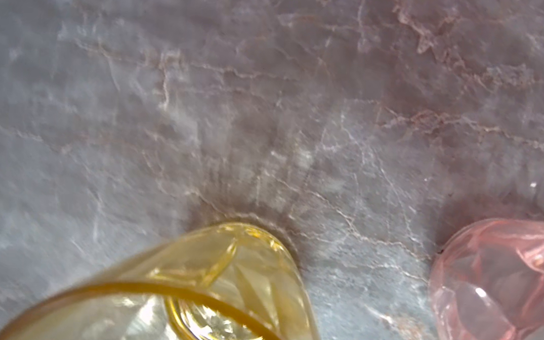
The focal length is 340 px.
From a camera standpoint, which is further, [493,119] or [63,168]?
[63,168]

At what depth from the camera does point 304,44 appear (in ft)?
0.487

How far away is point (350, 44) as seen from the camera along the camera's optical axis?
14.6 centimetres

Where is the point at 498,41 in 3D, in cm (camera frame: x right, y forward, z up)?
(9.6, 13.9, 5.1)

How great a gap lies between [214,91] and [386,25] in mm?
77

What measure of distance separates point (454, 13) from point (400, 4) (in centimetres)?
2.3

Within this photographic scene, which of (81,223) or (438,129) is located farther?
(81,223)

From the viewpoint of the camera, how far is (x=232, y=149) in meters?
0.156

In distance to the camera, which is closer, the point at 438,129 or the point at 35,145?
the point at 438,129

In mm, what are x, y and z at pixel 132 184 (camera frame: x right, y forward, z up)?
(-61, 163, -7)

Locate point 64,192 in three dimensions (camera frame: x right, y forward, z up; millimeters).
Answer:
(-92, 167, -10)

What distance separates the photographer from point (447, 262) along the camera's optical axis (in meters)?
0.145

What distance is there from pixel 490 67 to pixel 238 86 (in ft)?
0.355

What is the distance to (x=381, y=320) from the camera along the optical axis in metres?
0.155

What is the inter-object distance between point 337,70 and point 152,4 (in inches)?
3.16

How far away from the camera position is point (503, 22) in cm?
13.8

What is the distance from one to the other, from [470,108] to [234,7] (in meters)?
0.108

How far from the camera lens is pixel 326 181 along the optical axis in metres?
0.152

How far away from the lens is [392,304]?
0.503 ft

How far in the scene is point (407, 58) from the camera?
144 mm

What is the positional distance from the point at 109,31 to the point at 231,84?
5.4 cm
